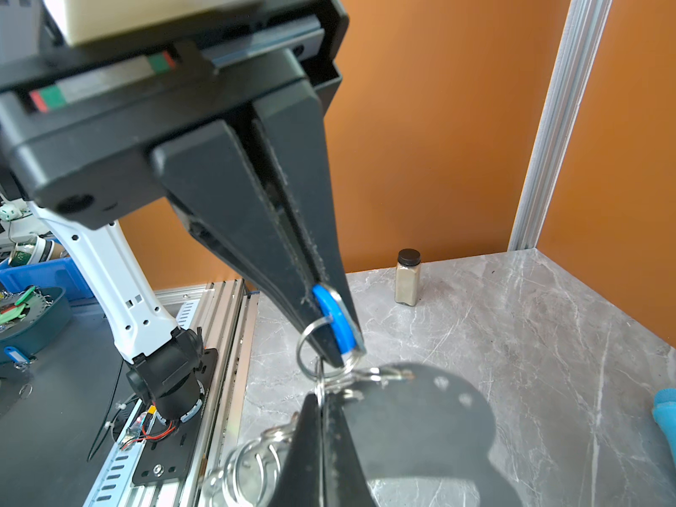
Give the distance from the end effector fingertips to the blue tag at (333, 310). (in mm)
34 mm
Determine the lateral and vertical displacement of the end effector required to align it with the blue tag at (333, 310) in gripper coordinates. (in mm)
right 5 mm; up 33 mm
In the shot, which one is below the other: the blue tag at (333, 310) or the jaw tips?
the jaw tips
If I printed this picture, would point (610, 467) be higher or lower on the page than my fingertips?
lower
